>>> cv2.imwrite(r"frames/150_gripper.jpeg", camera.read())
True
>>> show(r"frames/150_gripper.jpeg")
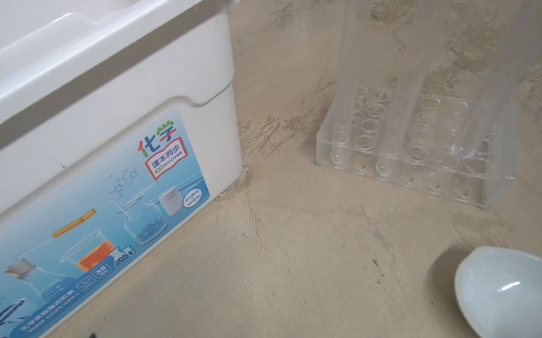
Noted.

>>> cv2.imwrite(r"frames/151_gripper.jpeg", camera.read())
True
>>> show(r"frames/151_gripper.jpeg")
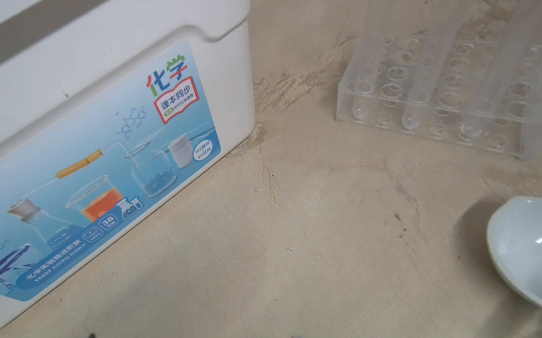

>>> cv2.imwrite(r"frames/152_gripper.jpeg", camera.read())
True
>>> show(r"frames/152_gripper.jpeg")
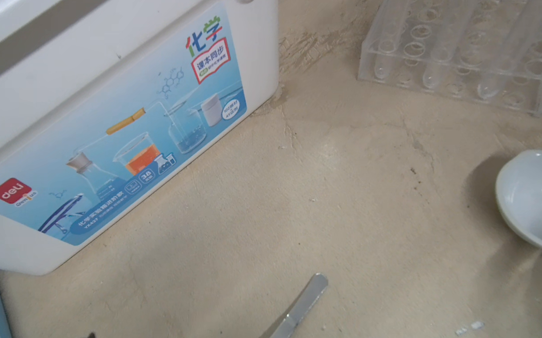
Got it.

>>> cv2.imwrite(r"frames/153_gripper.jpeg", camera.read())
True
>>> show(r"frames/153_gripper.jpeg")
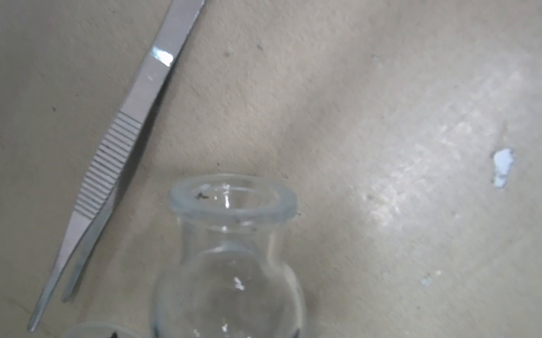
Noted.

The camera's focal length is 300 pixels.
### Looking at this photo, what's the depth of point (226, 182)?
approximately 104 millimeters

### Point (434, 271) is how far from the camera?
approximately 108 millimeters

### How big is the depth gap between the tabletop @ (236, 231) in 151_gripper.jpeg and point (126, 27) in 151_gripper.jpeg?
approximately 84 millimeters

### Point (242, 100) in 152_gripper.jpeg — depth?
approximately 255 millimeters

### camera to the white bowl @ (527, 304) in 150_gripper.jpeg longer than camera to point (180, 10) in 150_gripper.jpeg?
yes

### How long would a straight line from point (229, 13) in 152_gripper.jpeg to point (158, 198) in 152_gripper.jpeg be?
approximately 151 millimeters

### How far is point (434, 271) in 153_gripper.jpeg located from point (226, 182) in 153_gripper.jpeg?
approximately 76 millimeters

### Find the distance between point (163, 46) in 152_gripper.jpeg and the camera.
approximately 172 millimeters

